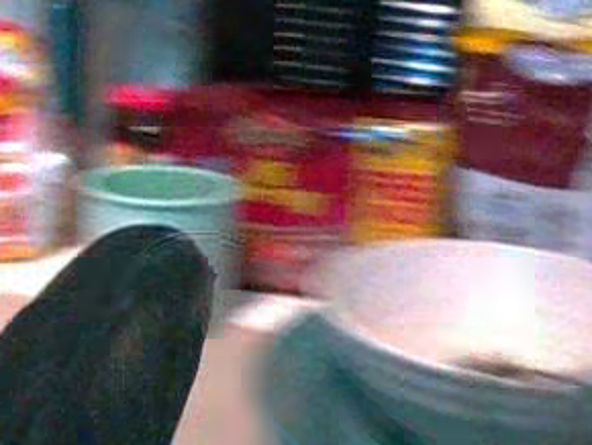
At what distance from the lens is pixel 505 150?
0.46 metres

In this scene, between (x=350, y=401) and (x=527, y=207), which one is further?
(x=527, y=207)

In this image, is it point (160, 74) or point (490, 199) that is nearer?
point (490, 199)

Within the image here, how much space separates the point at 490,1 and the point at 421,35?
7.8 cm

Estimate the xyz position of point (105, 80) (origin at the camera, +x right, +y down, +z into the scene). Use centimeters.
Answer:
(-13.9, -10.5, 63.3)

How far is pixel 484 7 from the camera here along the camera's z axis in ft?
1.94

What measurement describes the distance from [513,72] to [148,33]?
28.4 cm

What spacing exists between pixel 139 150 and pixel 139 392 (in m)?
0.51

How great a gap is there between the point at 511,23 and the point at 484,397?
37.8cm

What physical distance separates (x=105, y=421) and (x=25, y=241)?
49.8 cm

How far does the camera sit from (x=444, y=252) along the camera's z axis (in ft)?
1.38

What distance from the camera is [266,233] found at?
51.5 cm

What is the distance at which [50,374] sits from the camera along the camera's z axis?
6.9 cm

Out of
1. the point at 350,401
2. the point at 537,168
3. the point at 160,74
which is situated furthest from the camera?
the point at 160,74

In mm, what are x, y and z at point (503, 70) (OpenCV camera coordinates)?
(123, -91, 479)

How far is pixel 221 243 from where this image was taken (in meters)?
0.45

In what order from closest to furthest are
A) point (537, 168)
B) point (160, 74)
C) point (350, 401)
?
1. point (350, 401)
2. point (537, 168)
3. point (160, 74)

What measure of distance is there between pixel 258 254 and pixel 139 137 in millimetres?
125

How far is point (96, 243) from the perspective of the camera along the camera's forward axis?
0.09 m

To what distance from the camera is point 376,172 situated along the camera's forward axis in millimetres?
493

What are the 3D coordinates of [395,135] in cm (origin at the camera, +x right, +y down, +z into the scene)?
(5.9, -5.2, 48.7)

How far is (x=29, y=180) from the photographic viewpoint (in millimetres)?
539

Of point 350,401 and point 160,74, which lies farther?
point 160,74
